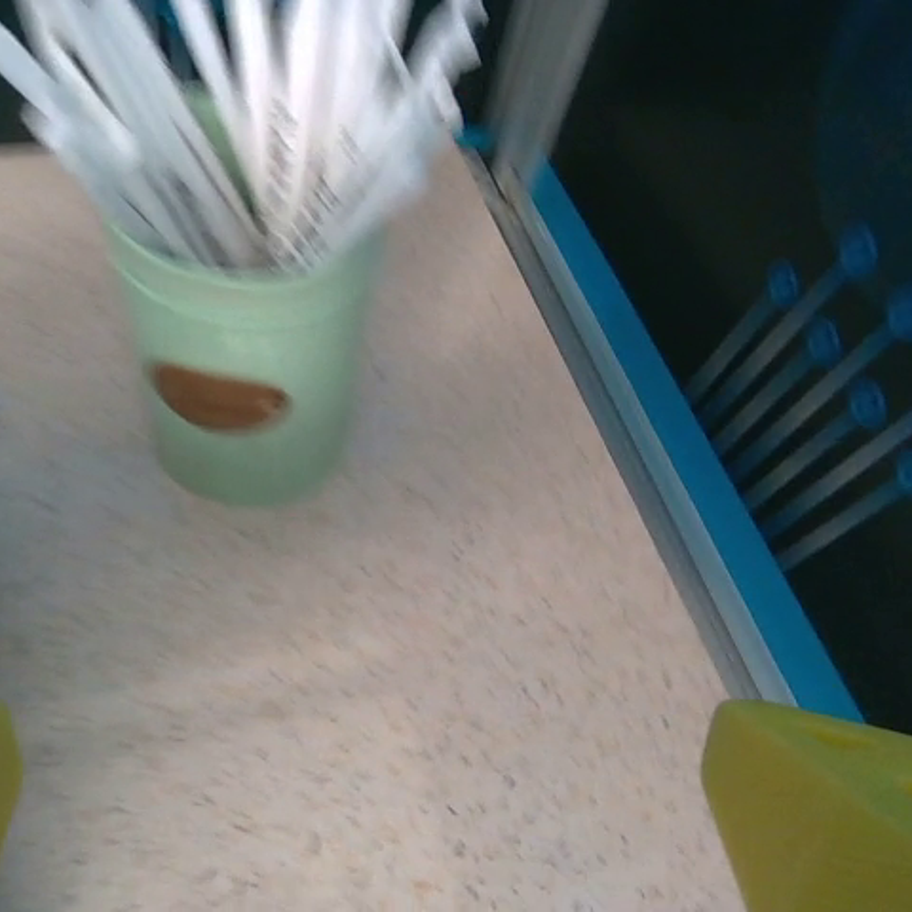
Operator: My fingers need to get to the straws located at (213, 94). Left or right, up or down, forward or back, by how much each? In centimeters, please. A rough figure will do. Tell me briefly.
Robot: 5 centimeters to the left, 7 centimeters up and 22 centimeters forward from the fingertips.
